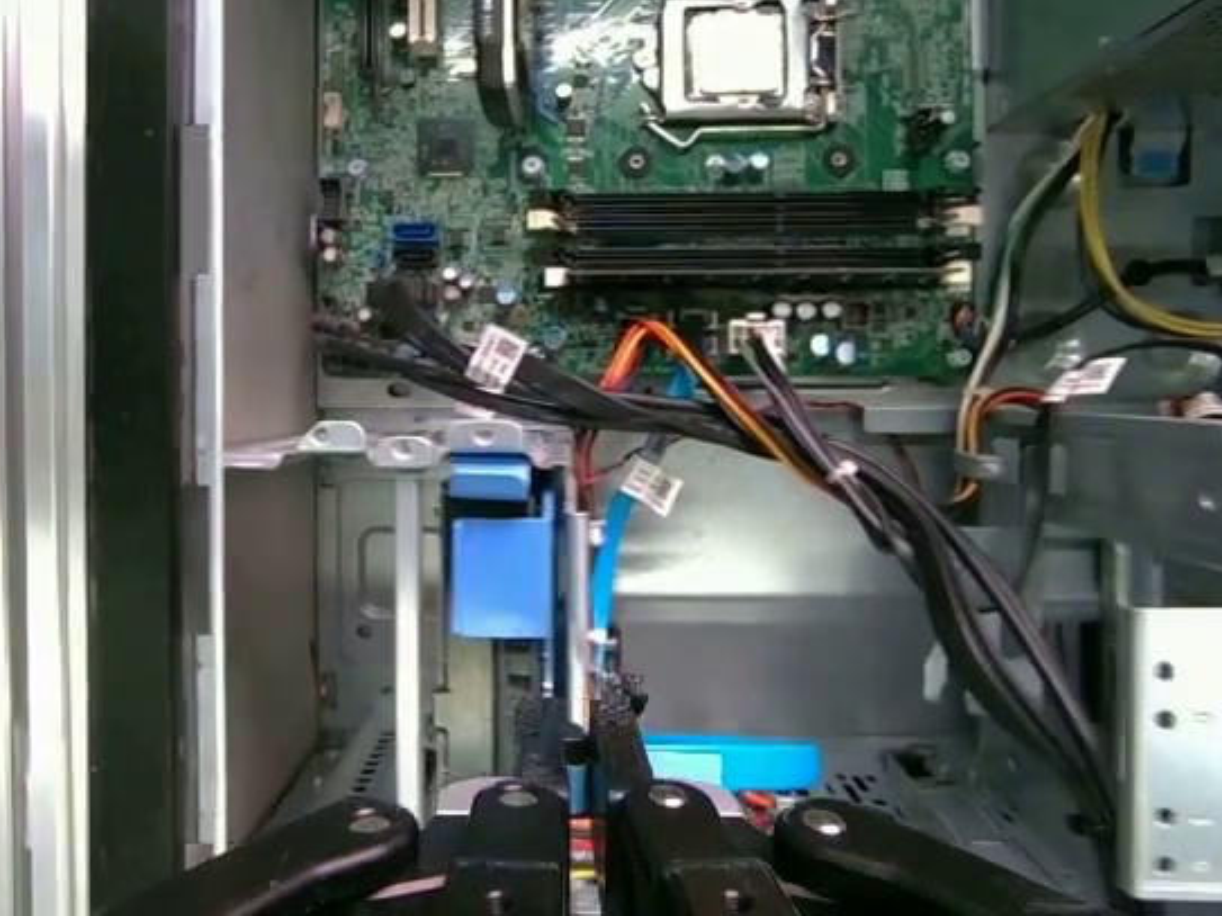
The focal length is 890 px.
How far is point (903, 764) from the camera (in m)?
0.33
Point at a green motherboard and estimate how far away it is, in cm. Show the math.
Location: (644, 73)
Edges: (320, 108), (973, 108)
Apparent size = 973 - 320 = 653 px
Real size ≈ 24.2 cm
Depth = focal length * real size / apparent size = 890 * 24.2 / 653 = 33.0 cm
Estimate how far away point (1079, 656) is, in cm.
32.8
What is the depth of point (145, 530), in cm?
18.1
